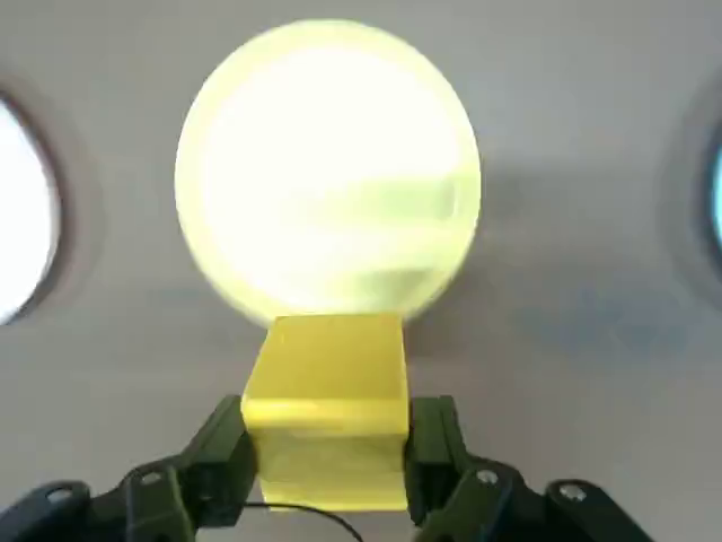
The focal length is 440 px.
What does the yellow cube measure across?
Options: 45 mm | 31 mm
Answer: 45 mm
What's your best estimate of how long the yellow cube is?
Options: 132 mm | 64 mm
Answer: 64 mm
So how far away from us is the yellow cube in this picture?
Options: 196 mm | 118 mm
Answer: 118 mm
